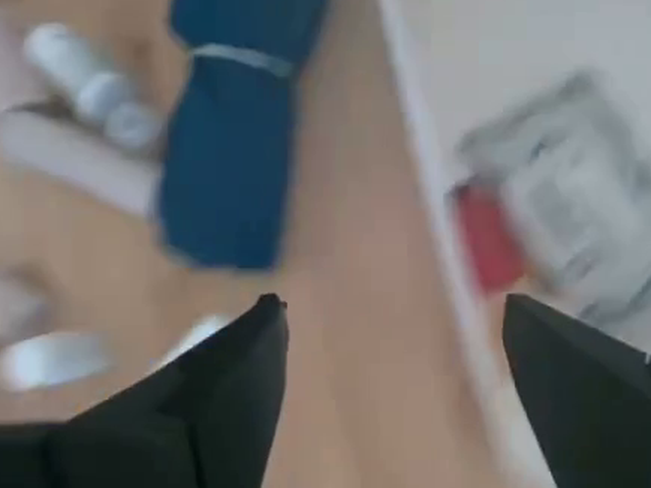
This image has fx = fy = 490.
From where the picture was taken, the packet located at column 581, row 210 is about 382 mm away.
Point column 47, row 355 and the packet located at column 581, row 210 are 432 mm apart.
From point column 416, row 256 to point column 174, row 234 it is 196 mm.
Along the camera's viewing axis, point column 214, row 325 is 423 mm out.
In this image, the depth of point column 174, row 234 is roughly 386 mm.
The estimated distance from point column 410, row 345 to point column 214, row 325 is 168 mm.
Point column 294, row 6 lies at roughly 371 mm from the camera.
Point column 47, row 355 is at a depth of 374 mm.
